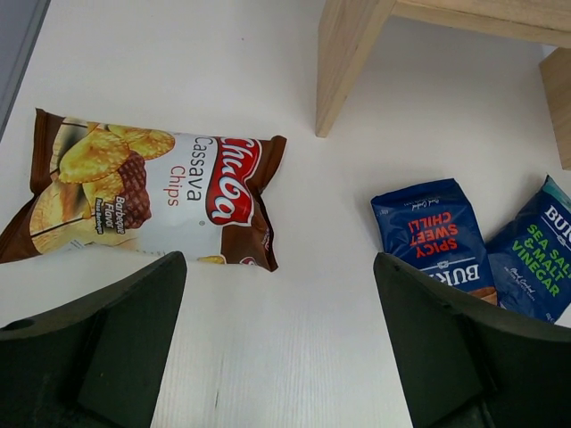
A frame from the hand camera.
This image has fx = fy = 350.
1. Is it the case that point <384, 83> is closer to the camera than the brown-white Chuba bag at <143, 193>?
nope
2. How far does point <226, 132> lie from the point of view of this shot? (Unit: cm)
45.4 cm
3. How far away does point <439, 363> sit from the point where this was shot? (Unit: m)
0.091 m
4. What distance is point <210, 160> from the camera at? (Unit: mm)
346 mm
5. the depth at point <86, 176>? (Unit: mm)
323 mm
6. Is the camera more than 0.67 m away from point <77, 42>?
nope
